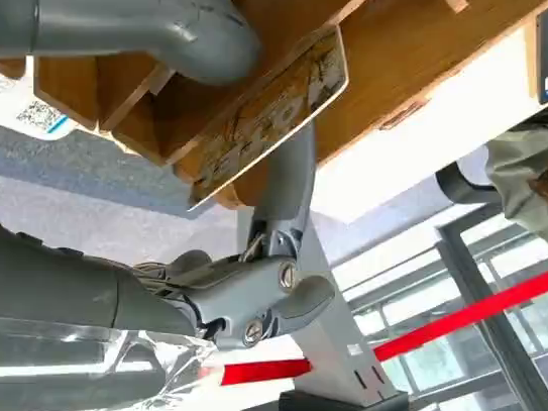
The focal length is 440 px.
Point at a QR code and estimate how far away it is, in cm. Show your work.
Location: (38, 115)
Endpoints: (25, 109), (57, 122)
Size in pixels = √((57 − 25)² + (122 − 109)²) = 35 px
Physical size ≈ 1.8 cm
Distance from the camera = focal length × physical size ÷ size in pixels = 440 × 1.8 ÷ 35 = 22.6 cm
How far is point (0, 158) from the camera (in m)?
1.40
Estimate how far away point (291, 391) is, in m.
1.15
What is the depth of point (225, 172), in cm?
11.8
